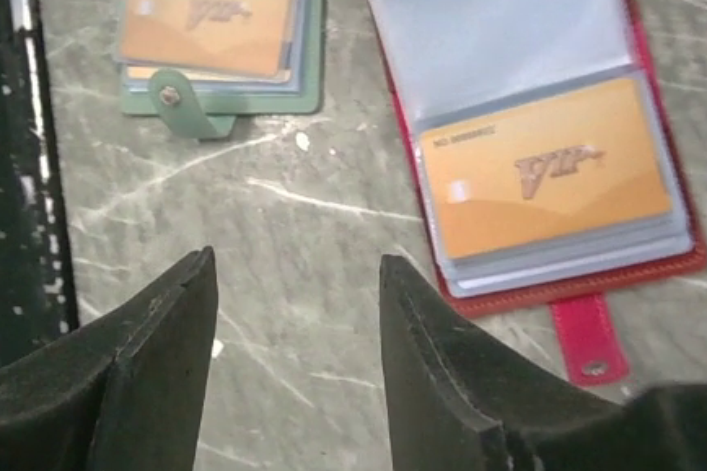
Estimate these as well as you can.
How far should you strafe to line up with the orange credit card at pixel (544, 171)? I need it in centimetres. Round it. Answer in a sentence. The side offset from the fingertips to the orange credit card at pixel (544, 171) works out to 9cm to the right.
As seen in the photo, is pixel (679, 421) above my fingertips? Nope.
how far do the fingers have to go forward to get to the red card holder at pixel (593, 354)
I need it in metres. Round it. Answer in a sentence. The gripper's remaining advance to be level with the red card holder at pixel (593, 354) is 0.04m.
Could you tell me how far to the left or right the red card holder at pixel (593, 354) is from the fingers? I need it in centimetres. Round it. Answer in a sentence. The left/right displacement of the red card holder at pixel (593, 354) relative to the tool tip is 11cm to the right.
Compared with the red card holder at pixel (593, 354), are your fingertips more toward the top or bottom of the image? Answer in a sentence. The fingertips are nearer the top of the image than the red card holder at pixel (593, 354).
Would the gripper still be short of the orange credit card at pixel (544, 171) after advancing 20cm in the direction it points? nope
